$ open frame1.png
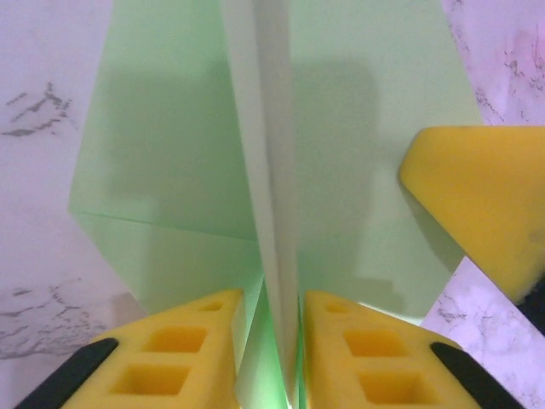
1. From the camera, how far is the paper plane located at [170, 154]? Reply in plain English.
That's 8 centimeters.
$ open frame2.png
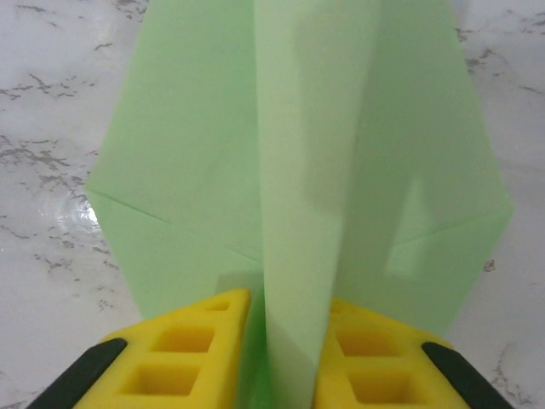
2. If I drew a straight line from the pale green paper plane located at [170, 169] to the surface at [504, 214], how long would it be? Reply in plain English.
The distance is about 9 centimeters.
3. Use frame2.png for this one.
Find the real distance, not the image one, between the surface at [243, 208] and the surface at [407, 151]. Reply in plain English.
~5 centimeters
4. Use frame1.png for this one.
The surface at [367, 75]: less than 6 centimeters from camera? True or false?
False.
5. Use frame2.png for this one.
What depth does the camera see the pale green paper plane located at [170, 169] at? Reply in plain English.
The camera is 9 centimeters from the pale green paper plane located at [170, 169].
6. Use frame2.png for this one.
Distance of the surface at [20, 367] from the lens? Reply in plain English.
Approximately 10 centimeters.
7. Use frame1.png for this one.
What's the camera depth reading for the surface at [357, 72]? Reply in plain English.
Depth: 11 centimeters.
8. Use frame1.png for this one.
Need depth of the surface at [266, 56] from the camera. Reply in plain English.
Around 9 centimeters.
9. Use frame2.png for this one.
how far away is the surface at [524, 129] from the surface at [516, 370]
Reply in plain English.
Approximately 7 centimeters.
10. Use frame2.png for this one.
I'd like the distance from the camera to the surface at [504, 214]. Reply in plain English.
9 centimeters or so.
